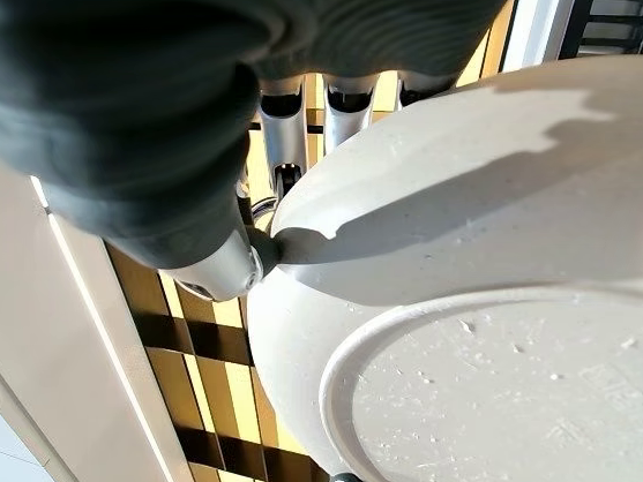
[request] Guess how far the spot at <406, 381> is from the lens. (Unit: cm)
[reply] Its depth is about 10.1 cm.
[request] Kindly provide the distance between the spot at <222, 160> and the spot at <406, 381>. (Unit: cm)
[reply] Close to 7.7 cm.
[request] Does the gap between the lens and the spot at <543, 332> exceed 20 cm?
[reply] no
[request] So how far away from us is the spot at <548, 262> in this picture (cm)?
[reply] About 7.5 cm.
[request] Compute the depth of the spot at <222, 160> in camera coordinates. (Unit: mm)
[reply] Roughly 62 mm.
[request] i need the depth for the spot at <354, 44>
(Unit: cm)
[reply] Around 7.2 cm.
